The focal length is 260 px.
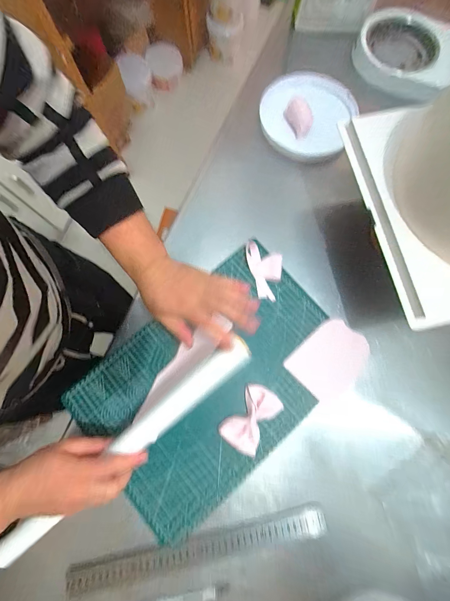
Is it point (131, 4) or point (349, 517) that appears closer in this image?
point (349, 517)

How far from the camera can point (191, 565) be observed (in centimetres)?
39.4

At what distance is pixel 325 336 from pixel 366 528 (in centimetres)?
29.2

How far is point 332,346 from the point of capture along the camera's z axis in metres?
0.487

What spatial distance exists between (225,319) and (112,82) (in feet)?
4.650

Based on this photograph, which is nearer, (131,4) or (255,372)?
(255,372)

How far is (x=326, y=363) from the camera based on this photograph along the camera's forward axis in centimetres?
49.1

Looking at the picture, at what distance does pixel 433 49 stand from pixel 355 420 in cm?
78.6

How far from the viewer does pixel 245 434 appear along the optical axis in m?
0.423

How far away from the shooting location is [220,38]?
4.713ft

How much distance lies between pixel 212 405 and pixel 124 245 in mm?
296

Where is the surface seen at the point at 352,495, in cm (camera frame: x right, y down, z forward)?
(20.2, 30.9, 42.0)

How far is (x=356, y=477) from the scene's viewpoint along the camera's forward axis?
1.413 ft

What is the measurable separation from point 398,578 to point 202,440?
1.076ft

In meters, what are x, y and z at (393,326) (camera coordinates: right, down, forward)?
(0.316, 0.048, 0.495)

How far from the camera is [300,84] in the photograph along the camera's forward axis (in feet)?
1.853

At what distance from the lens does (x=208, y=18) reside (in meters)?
1.339

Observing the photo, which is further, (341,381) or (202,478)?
(341,381)

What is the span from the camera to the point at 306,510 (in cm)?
41.8

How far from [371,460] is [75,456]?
0.447 meters

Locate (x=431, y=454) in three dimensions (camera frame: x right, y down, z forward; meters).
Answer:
(0.319, 0.238, 0.409)
